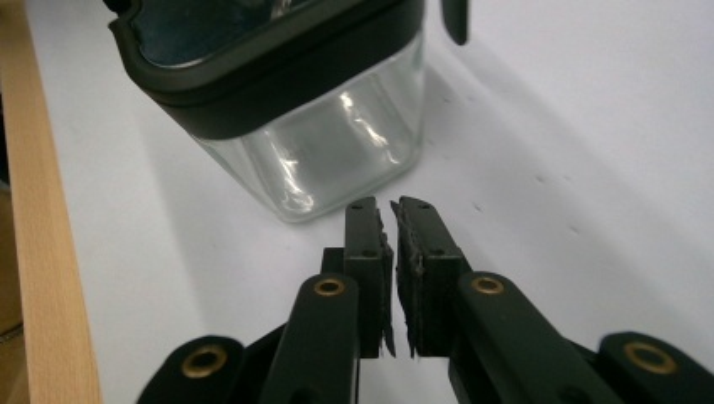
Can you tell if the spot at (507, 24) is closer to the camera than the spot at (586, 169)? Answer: no
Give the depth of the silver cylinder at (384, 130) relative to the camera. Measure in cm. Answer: no silver cylinder in view
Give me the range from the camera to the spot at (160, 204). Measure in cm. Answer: ~16.8 centimeters
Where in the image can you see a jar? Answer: (312, 127)
